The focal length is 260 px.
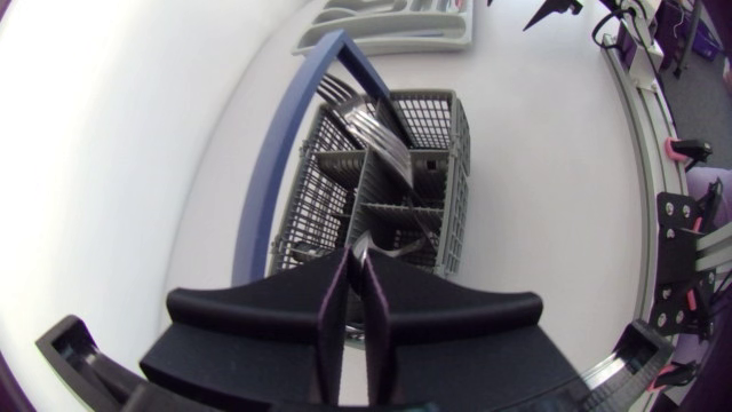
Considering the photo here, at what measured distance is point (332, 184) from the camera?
0.294m

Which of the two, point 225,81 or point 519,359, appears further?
point 225,81

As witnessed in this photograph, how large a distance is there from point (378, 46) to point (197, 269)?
0.569 m

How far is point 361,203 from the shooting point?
21.6 centimetres

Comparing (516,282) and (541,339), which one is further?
(516,282)

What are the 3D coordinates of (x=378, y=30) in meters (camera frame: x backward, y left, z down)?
(-0.452, -0.046, -0.314)

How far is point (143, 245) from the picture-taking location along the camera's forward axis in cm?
47.1

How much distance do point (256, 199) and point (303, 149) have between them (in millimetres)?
146

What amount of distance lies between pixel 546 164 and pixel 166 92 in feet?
2.547

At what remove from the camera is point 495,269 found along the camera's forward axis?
24.1 cm

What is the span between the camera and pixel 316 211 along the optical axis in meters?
0.280

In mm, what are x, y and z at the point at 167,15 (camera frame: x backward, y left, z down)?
(-430, 491, -449)

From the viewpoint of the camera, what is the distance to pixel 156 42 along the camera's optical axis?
0.431 metres

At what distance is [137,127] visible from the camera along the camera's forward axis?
44.3 centimetres

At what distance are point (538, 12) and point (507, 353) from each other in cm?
39.6

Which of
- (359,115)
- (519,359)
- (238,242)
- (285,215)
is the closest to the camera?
(519,359)

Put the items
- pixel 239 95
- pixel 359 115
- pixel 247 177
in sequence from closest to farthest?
1. pixel 359 115
2. pixel 247 177
3. pixel 239 95

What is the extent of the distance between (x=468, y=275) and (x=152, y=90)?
733 millimetres

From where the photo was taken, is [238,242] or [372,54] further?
[372,54]

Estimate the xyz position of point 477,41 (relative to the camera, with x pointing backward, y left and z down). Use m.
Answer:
(-0.356, -0.208, -0.247)

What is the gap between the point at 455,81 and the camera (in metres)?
0.348

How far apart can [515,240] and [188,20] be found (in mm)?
853

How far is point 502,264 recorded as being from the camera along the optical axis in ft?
0.785
